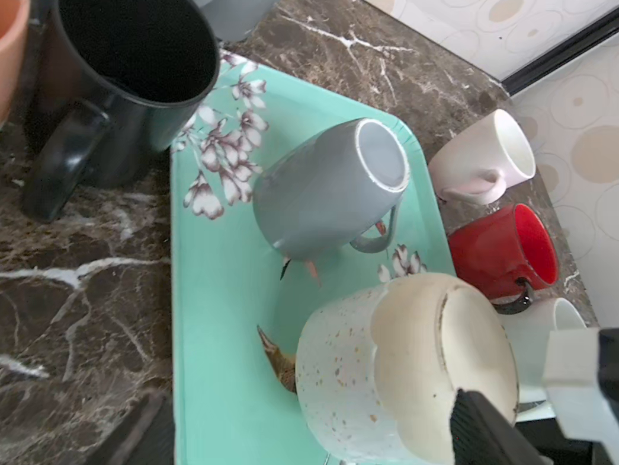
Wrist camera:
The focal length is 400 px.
Query: If the end effector travels 40 mm straight along where it's pointed, does it stop short of the speckled mug located at (364,373)? (Y/N)
Result: Y
Query: If the end effector travels 90 mm straight along where it's pointed, does it stop short of the grey mug located at (321,195)? (Y/N)
Result: Y
Query: Find the left/right offset of the speckled mug located at (364,373) relative to the tips of the gripper. Measure in mm. Tell me briefly.
Result: Close to 25 mm right.
Query: Tell me the sideways offset of the grey mug located at (321,195) relative to the end effector. Measure in mm. Tell me briefly.
Result: 6 mm right or so.
